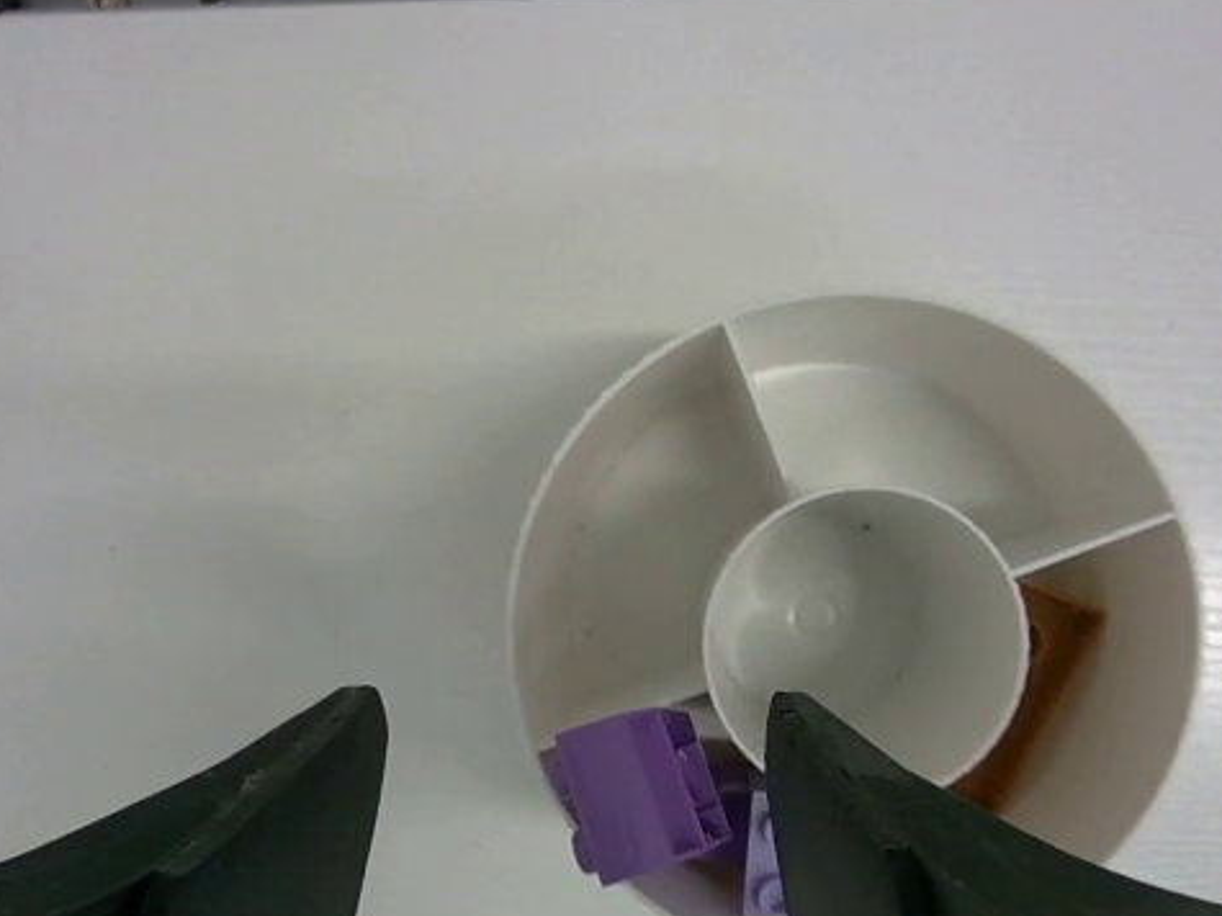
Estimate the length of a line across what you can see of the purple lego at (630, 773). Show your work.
Physical size ≈ 3.1 cm
Endpoints: (612, 718), (661, 867)
Size in the image = sqrt((661 - 612)^2 + (867 - 718)^2) = 157 px
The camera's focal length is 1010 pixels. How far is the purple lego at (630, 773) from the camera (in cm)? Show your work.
Depth = focal length * physical size / size in the image = 1010 * 3.1 / 157 = 19.9 cm
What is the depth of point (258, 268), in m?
0.319
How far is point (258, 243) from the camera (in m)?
0.318
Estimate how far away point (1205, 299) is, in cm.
28.8
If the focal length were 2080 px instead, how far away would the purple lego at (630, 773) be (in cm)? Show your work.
Depth = focal length * physical size / size in the image = 2080 * 3.1 / 157 = 41.1 cm
